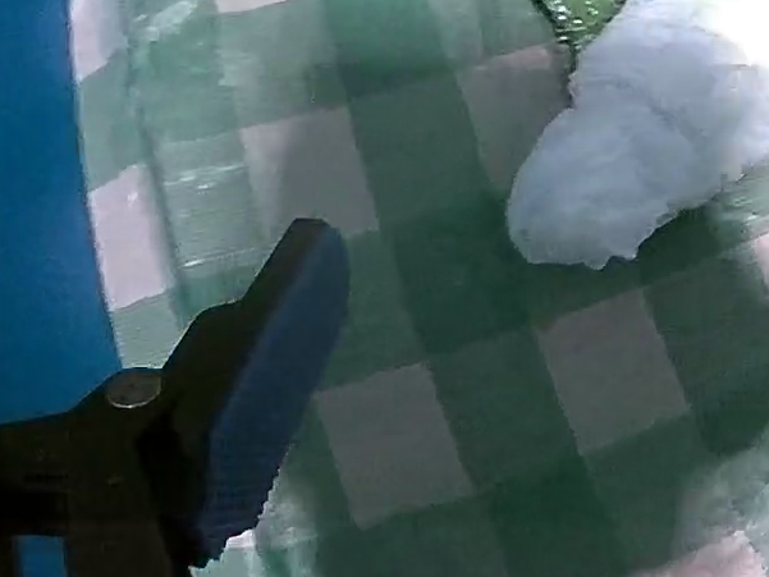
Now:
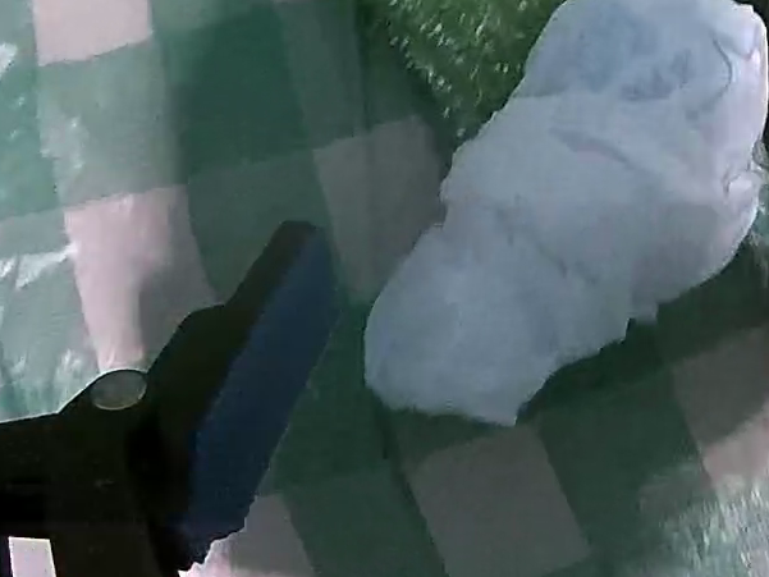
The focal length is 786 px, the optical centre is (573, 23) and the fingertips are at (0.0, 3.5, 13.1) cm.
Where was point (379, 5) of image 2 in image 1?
out of view
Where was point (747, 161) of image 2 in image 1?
out of view
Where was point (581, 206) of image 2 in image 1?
[679, 89]
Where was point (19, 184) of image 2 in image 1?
[201, 110]
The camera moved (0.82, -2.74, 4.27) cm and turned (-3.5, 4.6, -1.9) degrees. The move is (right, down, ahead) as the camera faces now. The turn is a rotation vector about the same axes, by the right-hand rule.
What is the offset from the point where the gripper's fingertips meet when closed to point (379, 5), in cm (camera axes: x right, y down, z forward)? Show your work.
Same point in image 1: out of view, so can't triangulate
Depth by eye ≈ 15.8 cm
Right of the camera = (x − centre x) × depth / focal length = (379 − 573) × 15.8 / 786 = -3.9 cm
Down from the camera = (y − centre y) × depth / focal length = (5 − 23) × 15.8 / 786 = -0.4 cm
From the fingertips = (right, down, depth) − fingertips = (-3.9, -0.4, 15.8) − (0.0, 3.5, 13.1) = (-3.9, -3.9, 2.7) cm
Is that point where the fingertips would close? no
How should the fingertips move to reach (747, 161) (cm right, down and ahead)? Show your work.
Same point in image 1: out of view, so can't triangulate
Depth by eye ≈ 13.6 cm
Right of the camera = (x − centre x) × depth / focal length = (747 − 573) × 13.6 / 786 = 3.0 cm
Down from the camera = (y − centre y) × depth / focal length = (161 − 23) × 13.6 / 786 = 2.4 cm
From the fingertips = (right, down, depth) − fingertips = (3.0, 2.4, 13.6) − (0.0, 3.5, 13.1) = (3.0, -1.1, 0.5) cm
Is that point where the fingertips would close? maybe
